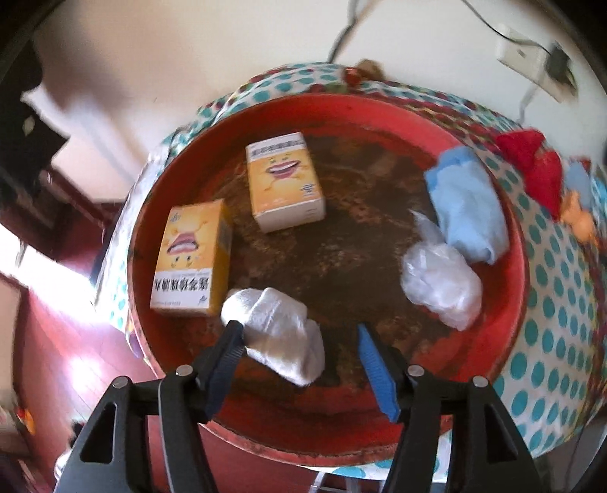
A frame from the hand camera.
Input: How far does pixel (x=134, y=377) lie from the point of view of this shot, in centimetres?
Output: 70.8 cm
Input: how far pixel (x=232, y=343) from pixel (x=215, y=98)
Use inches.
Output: 20.7 in
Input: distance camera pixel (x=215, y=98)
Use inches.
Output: 15.7 in
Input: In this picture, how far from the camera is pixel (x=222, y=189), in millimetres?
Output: 211 mm
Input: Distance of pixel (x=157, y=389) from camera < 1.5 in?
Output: no
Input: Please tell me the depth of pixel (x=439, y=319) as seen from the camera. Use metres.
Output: 0.142 m
